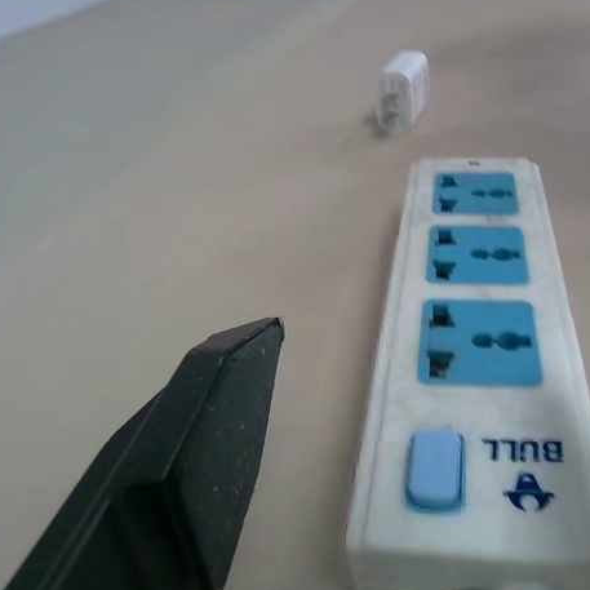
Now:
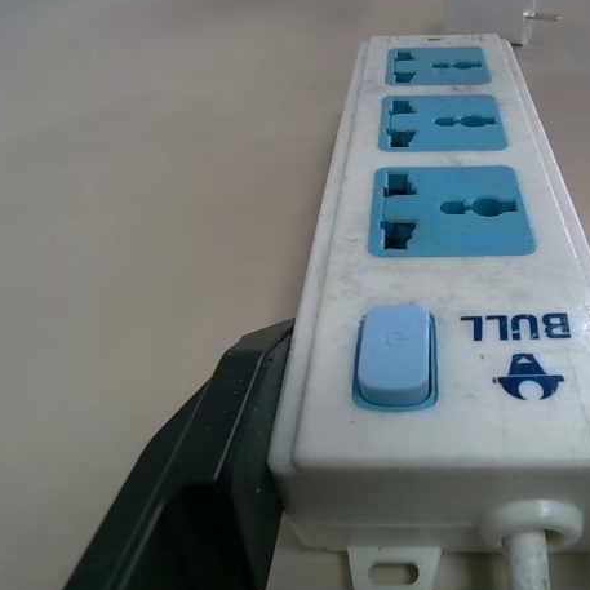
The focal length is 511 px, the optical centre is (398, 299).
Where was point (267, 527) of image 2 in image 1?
on the gripper
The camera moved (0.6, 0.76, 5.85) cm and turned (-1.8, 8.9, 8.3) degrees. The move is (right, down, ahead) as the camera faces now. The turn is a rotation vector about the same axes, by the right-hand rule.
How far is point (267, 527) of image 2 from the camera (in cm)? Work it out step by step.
In image 1: it moves with the camera, so can't triangulate
Estimated depth: about 7.2 cm
